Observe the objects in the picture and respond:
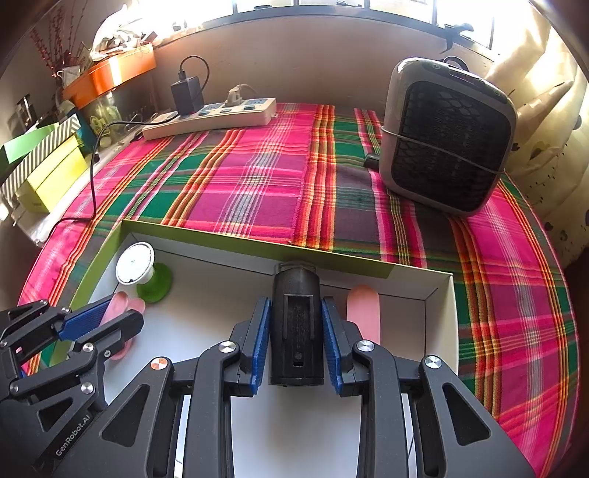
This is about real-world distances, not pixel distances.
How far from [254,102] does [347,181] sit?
23.2 cm

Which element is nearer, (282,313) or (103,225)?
(282,313)

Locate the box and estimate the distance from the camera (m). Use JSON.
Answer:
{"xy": [220, 239], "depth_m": 0.134}

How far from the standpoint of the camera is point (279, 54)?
34.5 cm

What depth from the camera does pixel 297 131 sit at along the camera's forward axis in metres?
0.290

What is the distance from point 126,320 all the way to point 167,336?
0.099 feet

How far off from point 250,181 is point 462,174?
200 millimetres

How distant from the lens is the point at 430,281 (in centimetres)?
11.5

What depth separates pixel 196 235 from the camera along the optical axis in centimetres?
13.6

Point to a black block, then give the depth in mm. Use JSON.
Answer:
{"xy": [296, 323], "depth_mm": 106}

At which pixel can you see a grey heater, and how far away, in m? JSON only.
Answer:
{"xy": [448, 136], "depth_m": 0.129}

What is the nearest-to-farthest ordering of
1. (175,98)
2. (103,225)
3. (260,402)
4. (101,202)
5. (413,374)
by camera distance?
(413,374) < (260,402) < (103,225) < (101,202) < (175,98)

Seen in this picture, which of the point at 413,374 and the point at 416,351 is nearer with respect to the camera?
the point at 413,374

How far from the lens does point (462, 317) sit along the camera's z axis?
0.125 m

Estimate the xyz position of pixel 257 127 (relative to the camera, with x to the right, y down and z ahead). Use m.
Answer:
(-0.053, -0.181, 0.306)

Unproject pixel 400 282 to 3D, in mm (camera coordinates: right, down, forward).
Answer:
(64, 21, 123)

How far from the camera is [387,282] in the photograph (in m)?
0.126

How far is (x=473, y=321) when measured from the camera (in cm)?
12.1

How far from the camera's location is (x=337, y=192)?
7.96 inches

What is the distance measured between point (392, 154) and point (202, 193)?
0.182 metres
